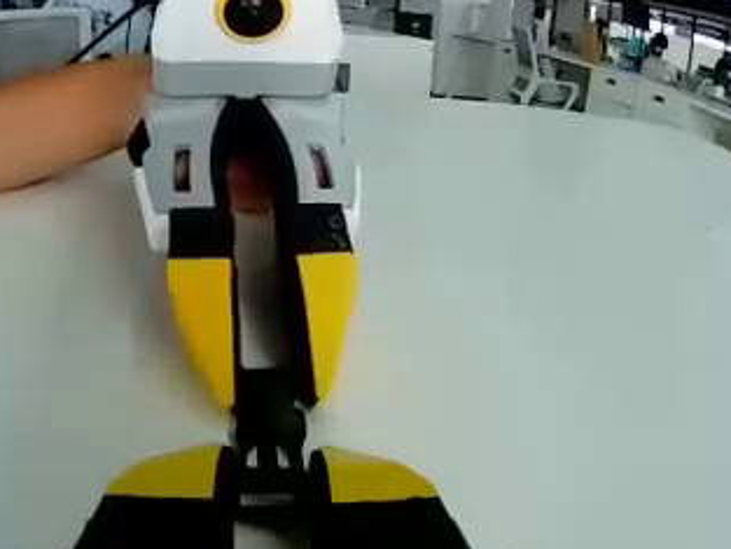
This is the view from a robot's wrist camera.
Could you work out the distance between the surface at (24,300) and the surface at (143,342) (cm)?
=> My estimate is 6.7 cm.
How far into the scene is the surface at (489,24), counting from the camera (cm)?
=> It's about 377.2 cm away.
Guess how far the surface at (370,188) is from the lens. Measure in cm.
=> Looks like 33.6 cm.
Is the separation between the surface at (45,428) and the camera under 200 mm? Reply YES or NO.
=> YES.
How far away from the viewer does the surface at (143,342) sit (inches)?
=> About 6.7 in.
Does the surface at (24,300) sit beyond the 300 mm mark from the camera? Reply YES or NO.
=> NO.
